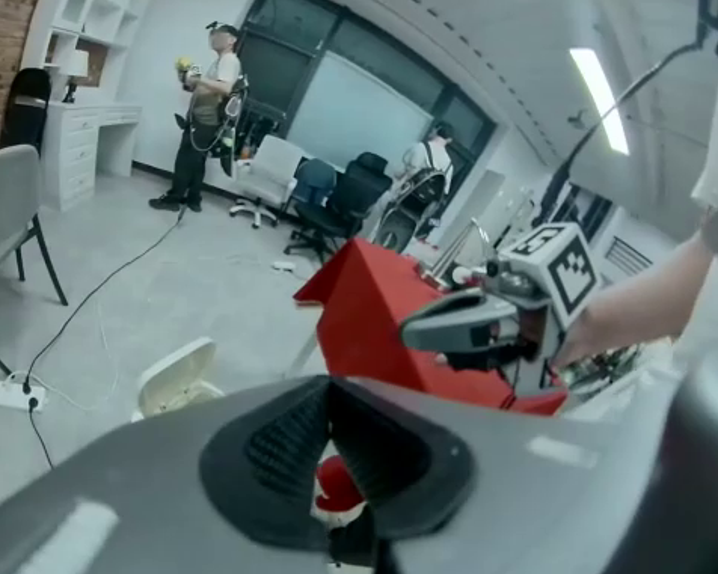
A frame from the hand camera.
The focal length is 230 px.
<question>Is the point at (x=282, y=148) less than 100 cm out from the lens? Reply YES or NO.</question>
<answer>NO</answer>
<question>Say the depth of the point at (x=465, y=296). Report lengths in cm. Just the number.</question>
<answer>23.6</answer>
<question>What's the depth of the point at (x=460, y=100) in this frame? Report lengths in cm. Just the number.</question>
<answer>249.2</answer>
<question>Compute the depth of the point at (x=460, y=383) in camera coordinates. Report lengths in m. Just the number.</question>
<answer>0.389</answer>
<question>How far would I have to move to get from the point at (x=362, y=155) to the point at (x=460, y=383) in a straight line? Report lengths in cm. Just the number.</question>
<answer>210.5</answer>
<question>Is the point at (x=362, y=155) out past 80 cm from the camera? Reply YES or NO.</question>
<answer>YES</answer>
